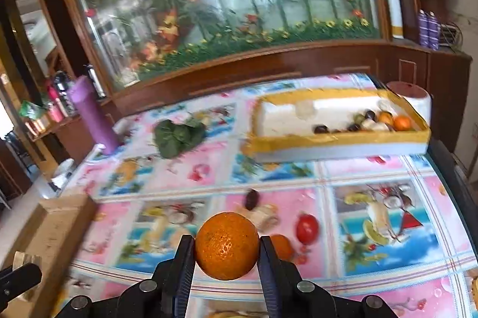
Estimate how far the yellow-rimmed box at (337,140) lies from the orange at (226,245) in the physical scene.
The distance is about 254 mm.
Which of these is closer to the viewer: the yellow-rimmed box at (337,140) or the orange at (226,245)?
The orange is nearer.
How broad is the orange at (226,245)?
Probably around 32 mm.
